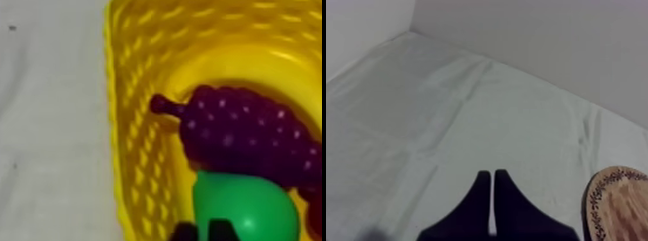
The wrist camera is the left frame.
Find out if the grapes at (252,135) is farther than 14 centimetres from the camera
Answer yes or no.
Yes.
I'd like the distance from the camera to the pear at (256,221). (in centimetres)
Roughly 24.8 centimetres.
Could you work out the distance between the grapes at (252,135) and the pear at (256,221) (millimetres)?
Roughly 54 millimetres.
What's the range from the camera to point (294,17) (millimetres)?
Roughly 331 millimetres.
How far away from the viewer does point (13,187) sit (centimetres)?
Roughly 34.1 centimetres.
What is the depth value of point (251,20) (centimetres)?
Roughly 34.0 centimetres.
